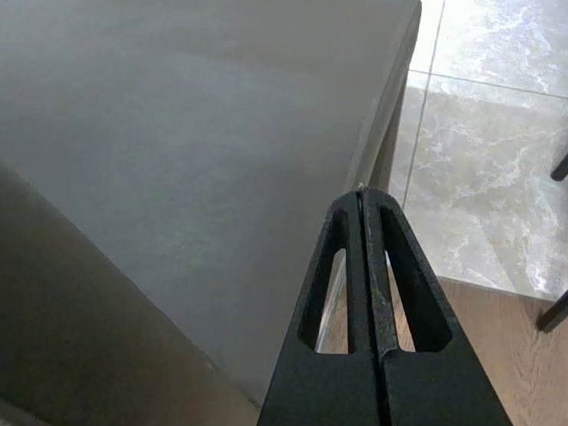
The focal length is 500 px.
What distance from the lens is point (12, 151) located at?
0.281m

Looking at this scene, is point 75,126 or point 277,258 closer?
point 277,258

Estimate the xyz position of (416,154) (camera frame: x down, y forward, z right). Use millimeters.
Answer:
(-132, 1095, 299)

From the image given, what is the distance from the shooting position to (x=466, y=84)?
124.0cm

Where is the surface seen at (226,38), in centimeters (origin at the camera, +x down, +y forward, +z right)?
(-12.4, 35.9, -4.0)

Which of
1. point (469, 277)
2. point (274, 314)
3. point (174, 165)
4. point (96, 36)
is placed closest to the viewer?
point (274, 314)

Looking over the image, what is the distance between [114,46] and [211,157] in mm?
133

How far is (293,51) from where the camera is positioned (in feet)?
1.183

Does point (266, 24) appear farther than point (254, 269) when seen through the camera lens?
Yes

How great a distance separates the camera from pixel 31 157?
0.277 meters

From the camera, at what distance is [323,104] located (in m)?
0.322

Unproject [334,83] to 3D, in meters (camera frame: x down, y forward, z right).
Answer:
(-0.088, 0.337, 0.035)

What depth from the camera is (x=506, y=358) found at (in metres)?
0.801

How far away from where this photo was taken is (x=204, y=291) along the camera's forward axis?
22.1 centimetres

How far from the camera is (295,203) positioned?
9.97 inches

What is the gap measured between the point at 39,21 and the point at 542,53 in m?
1.335

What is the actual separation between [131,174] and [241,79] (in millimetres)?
102

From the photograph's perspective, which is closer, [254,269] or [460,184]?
[254,269]

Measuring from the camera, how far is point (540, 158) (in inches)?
42.28

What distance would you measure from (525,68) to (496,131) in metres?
0.282

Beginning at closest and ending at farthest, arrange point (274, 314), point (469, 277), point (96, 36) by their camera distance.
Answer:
point (274, 314) → point (96, 36) → point (469, 277)

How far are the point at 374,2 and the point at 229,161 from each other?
0.219 metres

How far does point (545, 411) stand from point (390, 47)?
0.670 metres
